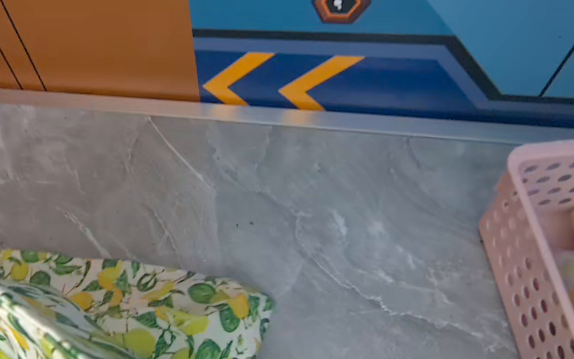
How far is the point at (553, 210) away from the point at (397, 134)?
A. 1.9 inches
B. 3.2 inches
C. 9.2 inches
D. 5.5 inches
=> D.
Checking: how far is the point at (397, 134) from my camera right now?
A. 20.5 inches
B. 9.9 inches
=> A.
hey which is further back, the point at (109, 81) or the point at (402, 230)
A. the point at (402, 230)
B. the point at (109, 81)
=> B.
